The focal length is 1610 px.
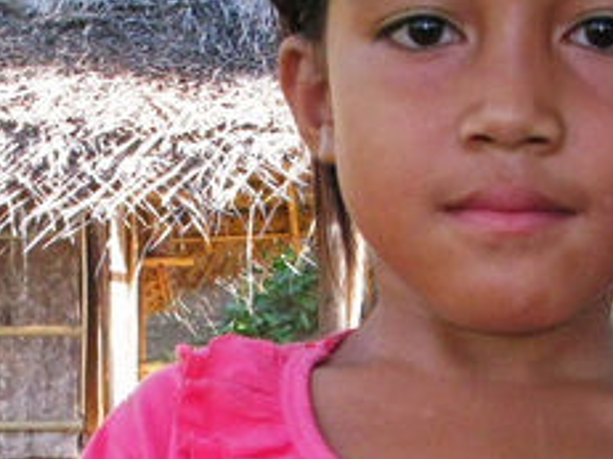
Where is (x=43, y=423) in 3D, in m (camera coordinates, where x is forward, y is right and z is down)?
(7.78, -1.28, 0.94)

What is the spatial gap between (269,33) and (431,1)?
20.9ft

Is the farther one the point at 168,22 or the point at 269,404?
the point at 168,22

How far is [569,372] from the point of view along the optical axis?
4.94 feet

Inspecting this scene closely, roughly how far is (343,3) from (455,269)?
27 centimetres

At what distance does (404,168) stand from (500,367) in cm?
24

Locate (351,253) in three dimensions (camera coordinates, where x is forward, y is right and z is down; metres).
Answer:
(1.89, 0.05, 0.03)

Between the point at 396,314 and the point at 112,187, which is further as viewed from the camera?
the point at 112,187

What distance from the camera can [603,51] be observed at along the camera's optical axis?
1372mm

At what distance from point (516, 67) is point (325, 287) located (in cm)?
601

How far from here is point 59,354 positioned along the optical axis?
7.85 metres

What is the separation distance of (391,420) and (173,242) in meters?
7.79

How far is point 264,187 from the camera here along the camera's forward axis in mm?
7429

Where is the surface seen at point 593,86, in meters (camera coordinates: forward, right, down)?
(1.35, 0.24, -0.12)

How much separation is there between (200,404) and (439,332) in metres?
0.23

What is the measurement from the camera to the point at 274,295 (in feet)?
50.3

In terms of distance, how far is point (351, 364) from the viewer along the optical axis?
1.57 m

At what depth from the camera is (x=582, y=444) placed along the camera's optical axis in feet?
4.82

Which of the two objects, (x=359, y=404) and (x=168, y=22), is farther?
(x=168, y=22)

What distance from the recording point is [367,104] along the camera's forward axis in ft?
4.60

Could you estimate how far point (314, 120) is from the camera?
160cm
